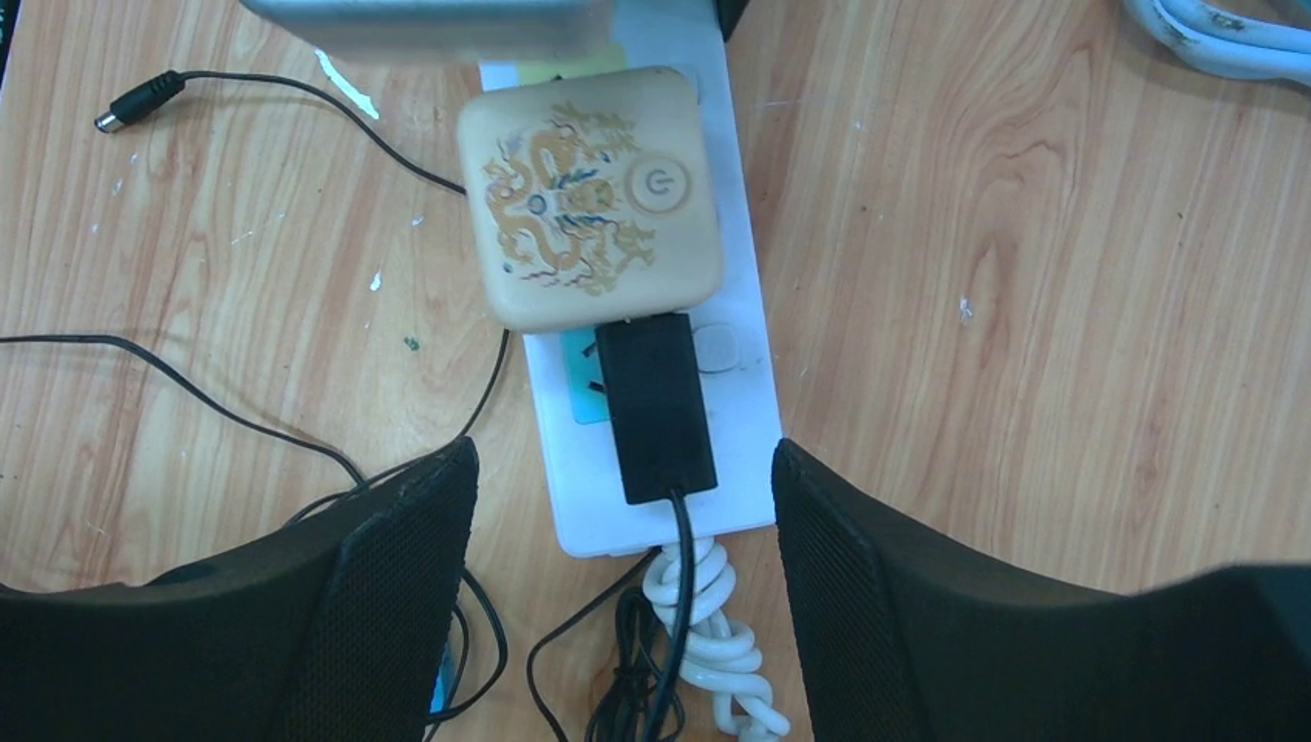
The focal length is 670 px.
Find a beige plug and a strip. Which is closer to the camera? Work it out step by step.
Beige plug: pixel (588, 198), depth ≈ 15.3 cm
Strip: pixel (744, 441), depth ≈ 21.1 cm
Comparison: 15.3 < 21.1
Answer: beige plug
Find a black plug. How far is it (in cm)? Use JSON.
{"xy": [657, 407], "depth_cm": 17.8}
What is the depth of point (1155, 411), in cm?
26.0
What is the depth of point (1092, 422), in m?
0.26
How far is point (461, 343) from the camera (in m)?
0.24
